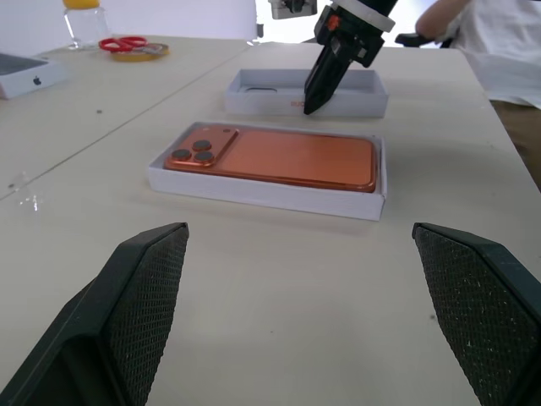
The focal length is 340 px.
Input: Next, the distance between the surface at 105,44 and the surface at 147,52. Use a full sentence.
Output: The vector from the surface at 105,44 to the surface at 147,52 has a length of 11.4 cm.
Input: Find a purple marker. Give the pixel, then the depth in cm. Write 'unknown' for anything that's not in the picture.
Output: unknown
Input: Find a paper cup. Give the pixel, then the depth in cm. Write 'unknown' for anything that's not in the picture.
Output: unknown
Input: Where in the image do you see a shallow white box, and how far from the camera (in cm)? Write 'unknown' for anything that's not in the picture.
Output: 254,191, 23.2 cm
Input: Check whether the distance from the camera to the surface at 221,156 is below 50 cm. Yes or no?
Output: yes
